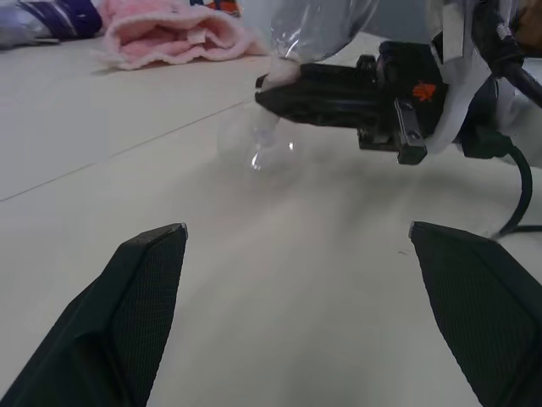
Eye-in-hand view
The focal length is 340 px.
Q: Tell me the distance from the viewpoint to the point at (71, 26).
A) 0.126 m
B) 0.457 m
C) 0.240 m
A: B
Q: Distance of the point at (353, 223) from the lens?
A) 0.241 m
B) 0.144 m
A: A
Q: Can you tell how far the point at (141, 384) is from the camera?
A) 0.043 m
B) 0.172 m
C) 0.068 m
D) 0.109 m
A: C
